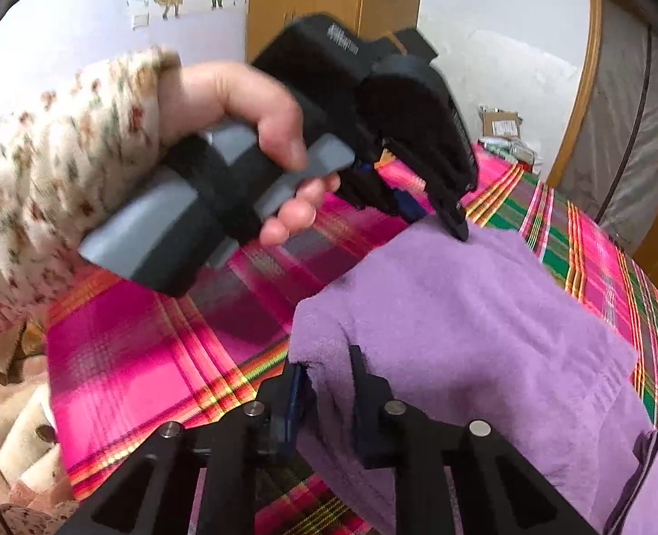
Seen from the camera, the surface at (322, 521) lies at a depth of 3in.
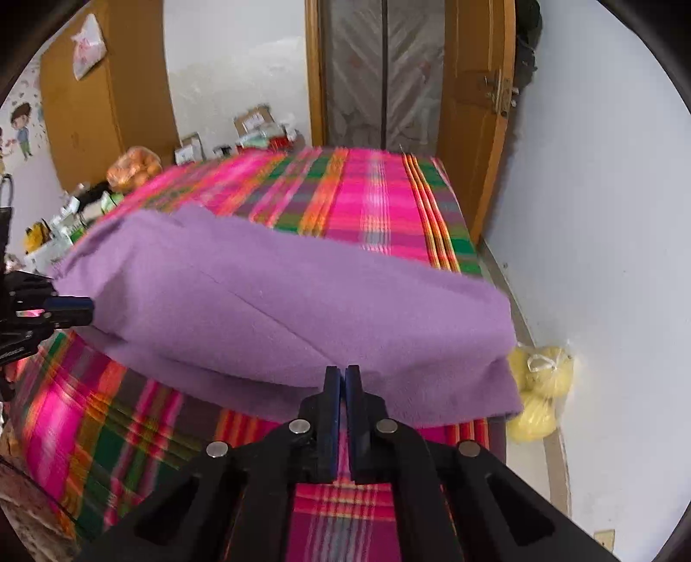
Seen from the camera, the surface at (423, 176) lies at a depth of 16in.
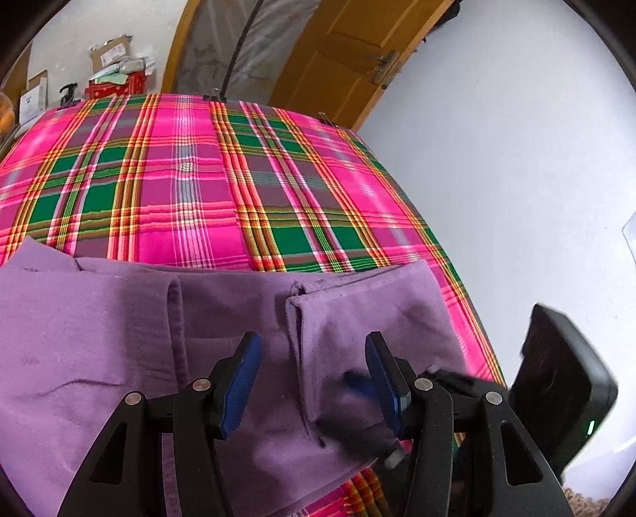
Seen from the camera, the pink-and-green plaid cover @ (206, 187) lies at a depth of 9in.
